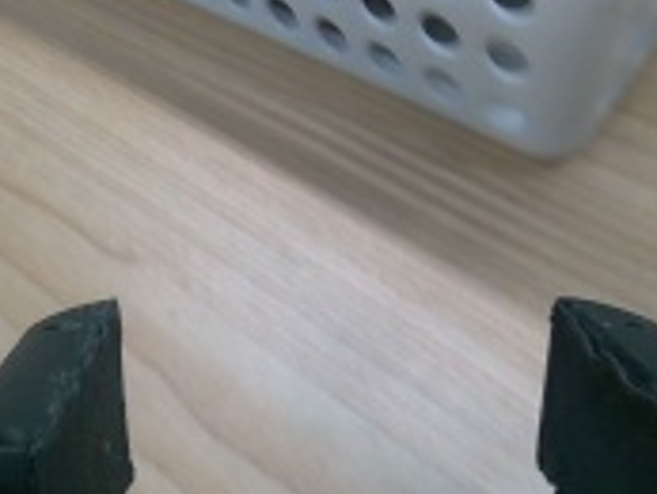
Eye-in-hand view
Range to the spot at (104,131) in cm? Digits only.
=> 20
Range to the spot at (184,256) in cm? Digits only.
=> 18
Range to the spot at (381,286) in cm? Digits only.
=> 17
